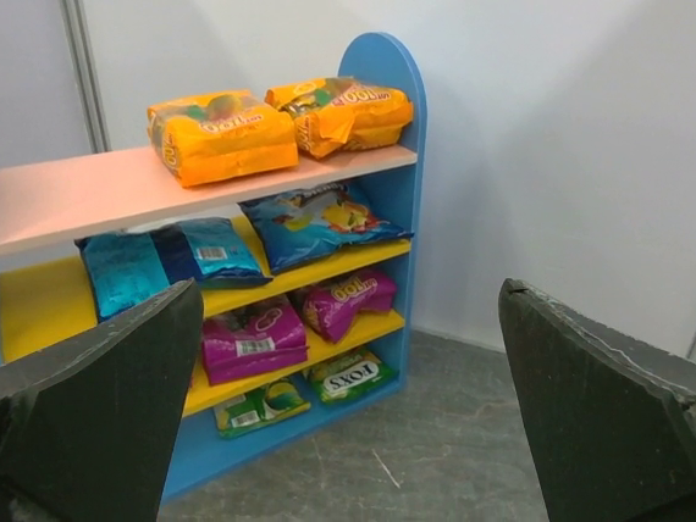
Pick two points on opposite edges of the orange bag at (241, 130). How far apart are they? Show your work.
True size ≈ 15.4 cm
Edge pixels: (155, 148), (291, 121)
Size in pixels = √((291 - 155)² + (148 - 121)²) = 139 px
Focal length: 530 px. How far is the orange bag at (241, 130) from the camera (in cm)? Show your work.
Depth = focal length × true size / size in pixels = 530 × 15.4 / 139 = 58.7 cm
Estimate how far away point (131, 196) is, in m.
0.536
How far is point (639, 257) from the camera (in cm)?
80.5
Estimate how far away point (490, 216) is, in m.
0.876
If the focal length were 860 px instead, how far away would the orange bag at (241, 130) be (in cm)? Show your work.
Depth = focal length × true size / size in pixels = 860 × 15.4 / 139 = 95.3 cm
